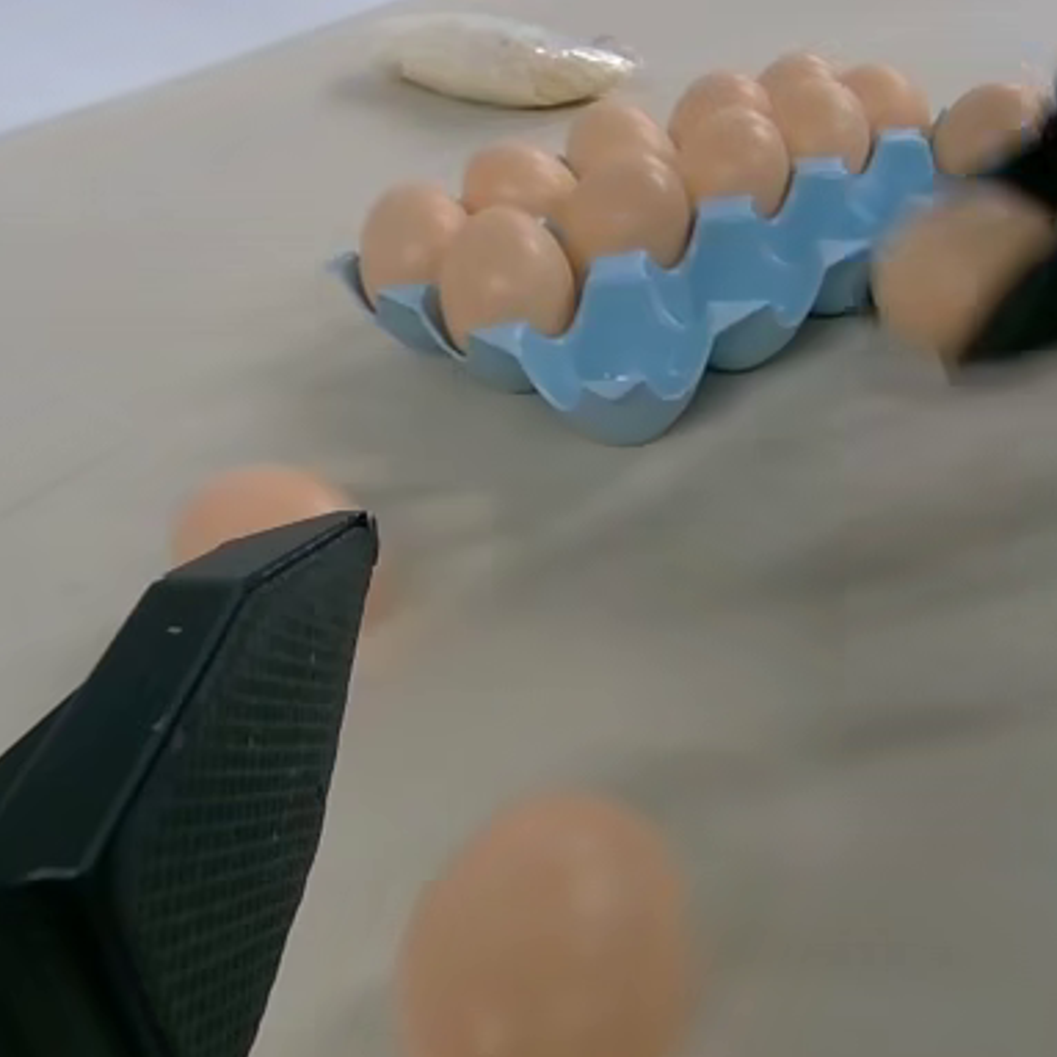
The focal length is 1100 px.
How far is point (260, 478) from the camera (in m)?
0.23
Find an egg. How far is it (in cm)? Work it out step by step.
Pixel: (506, 269)
Opposite edges: (438, 283), (567, 264)
Apparent size = sqrt((567 - 438)^2 + (283 - 264)^2) = 130 px
Real size ≈ 3.7 cm
Depth = focal length * real size / apparent size = 1100 * 3.7 / 130 = 31.3 cm
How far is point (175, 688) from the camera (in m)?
0.07
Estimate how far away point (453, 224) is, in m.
0.34
